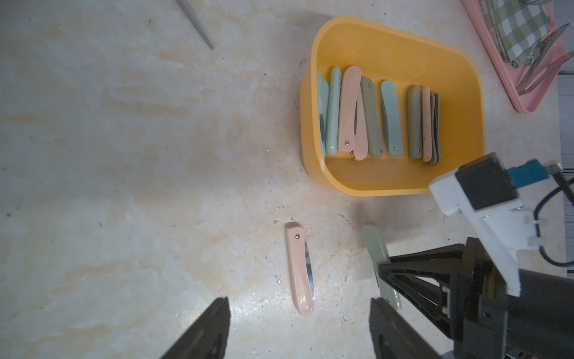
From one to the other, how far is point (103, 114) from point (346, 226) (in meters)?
0.28

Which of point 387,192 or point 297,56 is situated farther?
point 297,56

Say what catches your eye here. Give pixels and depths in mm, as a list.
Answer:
- yellow storage box (313, 62): 186 mm
- pink folded fruit knife (299, 270): 231 mm
- grey-green folded fruit knife (374, 245): 239 mm

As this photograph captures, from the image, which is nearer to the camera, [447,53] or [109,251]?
[109,251]

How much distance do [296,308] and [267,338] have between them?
1.70 inches

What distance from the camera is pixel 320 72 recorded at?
248mm

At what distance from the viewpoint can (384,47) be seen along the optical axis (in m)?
0.23

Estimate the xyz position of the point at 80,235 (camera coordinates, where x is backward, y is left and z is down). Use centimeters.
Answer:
(-17.7, 18.6, 4.2)

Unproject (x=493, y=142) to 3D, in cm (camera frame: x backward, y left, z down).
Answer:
(-37.0, -37.4, -7.4)

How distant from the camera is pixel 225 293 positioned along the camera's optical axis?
21.2cm

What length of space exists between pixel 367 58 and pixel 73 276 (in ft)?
1.20

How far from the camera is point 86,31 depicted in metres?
0.18

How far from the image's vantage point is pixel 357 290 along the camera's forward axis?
0.26m

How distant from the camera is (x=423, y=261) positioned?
193mm

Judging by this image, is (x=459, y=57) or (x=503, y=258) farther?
(x=459, y=57)

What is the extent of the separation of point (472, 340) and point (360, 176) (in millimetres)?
173

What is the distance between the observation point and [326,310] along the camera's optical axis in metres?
0.25

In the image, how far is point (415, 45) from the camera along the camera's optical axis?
0.765 ft
